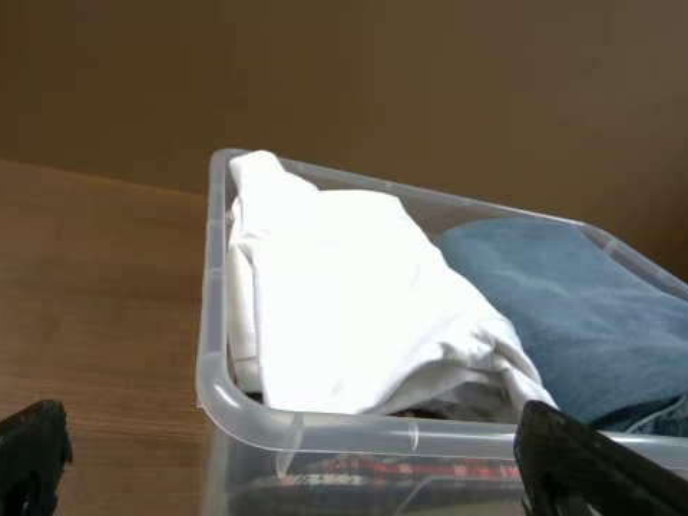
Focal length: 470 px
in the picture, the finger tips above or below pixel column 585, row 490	above
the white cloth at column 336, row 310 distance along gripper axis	5.0 inches
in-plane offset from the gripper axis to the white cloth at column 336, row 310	0.8 inches right / 2.1 inches down
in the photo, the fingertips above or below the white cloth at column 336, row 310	below
